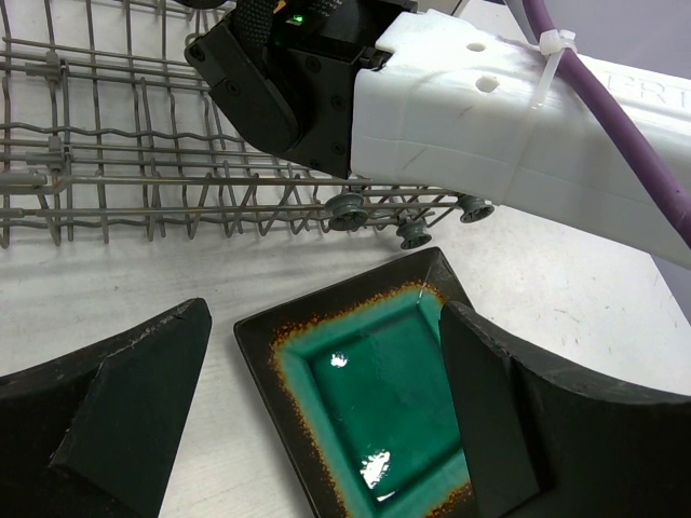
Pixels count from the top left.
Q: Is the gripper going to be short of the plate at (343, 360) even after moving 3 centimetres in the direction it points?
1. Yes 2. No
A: 1
